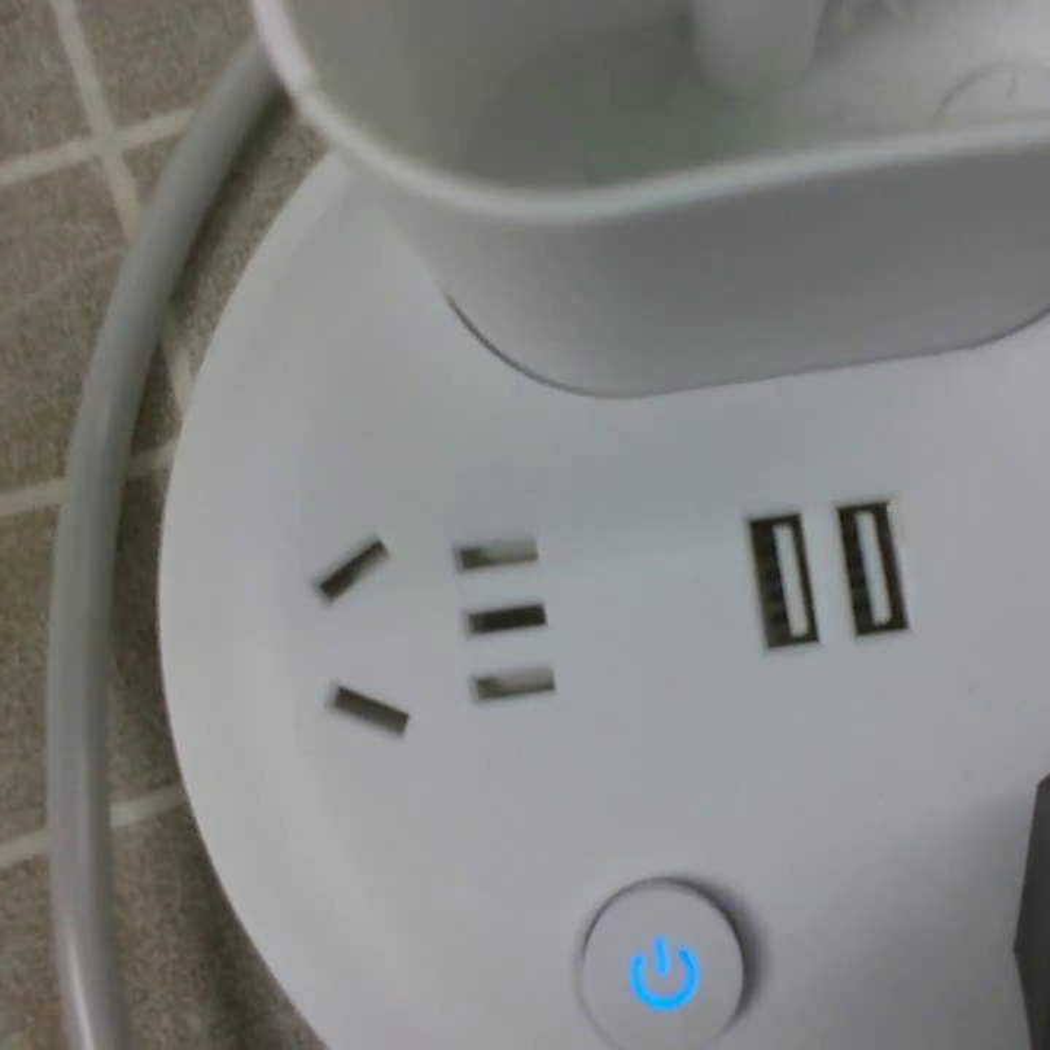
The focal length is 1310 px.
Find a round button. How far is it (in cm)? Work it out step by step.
Pixel: (664, 964)
Endpoints: (581, 966), (743, 966)
Size in pixels = 743 - 581 = 162 px
Real size ≈ 1.5 cm
Distance from the camera = focal length · real size / size in pixels = 1310 · 1.5 / 162 = 12.1 cm
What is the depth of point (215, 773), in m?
0.129
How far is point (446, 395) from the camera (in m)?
0.128
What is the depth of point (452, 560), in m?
0.127
